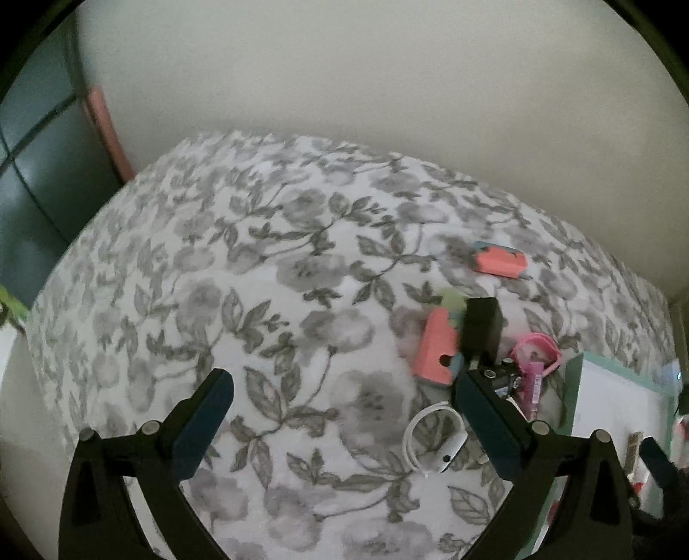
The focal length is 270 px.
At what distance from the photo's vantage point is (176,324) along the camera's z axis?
254mm

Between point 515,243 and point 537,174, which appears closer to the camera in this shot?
point 515,243

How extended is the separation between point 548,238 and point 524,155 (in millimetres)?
149

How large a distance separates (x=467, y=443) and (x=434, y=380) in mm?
70

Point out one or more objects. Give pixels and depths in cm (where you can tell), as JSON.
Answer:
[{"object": "dark cabinet", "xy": [30, 172]}, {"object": "floral bedspread", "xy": [267, 301], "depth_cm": 26.6}]

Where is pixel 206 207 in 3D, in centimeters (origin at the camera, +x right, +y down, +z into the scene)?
(-21.4, -13.8, 35.8)

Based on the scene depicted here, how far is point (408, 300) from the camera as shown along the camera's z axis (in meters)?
0.26

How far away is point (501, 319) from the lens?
0.22 metres

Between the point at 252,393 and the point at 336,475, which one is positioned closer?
the point at 336,475

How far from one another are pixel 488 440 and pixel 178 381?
0.26m

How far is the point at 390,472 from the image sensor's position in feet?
0.59

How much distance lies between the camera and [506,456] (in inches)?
2.47

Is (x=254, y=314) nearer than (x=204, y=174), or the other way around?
(x=254, y=314)

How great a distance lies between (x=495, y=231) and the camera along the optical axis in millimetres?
311

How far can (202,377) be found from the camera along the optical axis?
223mm

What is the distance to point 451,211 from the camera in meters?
0.33

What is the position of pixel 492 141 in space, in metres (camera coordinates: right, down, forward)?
(0.249, -0.258, 0.335)

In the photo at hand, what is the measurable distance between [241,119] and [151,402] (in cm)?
62.6
